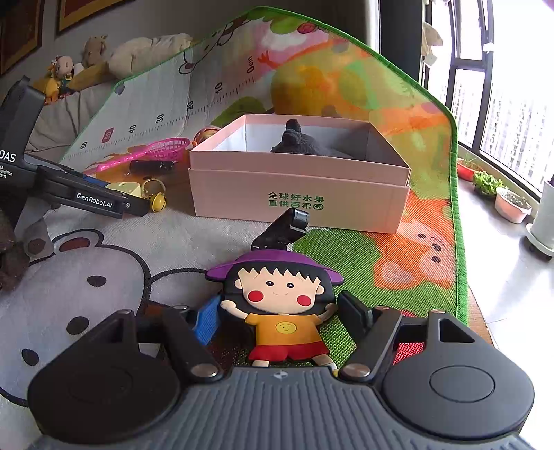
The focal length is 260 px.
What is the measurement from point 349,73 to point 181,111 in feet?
1.445

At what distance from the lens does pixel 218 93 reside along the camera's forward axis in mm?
549

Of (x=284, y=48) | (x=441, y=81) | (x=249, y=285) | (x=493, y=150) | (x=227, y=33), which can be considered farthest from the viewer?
(x=441, y=81)

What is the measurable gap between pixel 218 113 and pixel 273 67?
16.8 cm

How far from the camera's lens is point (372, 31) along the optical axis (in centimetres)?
59.6

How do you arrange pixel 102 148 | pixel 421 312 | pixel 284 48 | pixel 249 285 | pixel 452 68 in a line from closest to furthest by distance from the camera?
pixel 249 285, pixel 421 312, pixel 284 48, pixel 102 148, pixel 452 68

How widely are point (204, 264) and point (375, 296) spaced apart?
0.131 meters

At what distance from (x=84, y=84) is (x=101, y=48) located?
0.274m

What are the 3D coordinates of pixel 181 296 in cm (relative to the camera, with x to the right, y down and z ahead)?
(-6.9, 4.5, 16.8)

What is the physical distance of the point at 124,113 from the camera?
0.657m

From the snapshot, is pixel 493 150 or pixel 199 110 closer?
pixel 199 110

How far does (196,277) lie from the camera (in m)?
0.184

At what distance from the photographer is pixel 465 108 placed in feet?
7.089

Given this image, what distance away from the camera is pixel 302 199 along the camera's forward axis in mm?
222

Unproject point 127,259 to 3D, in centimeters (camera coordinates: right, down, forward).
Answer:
(-13.3, 2.4, 19.6)

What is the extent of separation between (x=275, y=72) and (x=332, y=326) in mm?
497

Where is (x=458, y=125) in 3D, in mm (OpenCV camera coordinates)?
(2103, -1253, 2342)

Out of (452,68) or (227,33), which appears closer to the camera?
(227,33)

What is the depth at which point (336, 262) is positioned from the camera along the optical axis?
201mm

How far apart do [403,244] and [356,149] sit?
0.682ft

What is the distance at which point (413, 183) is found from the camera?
323 mm

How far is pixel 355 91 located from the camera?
405 millimetres

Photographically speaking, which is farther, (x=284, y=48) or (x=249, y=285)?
(x=284, y=48)
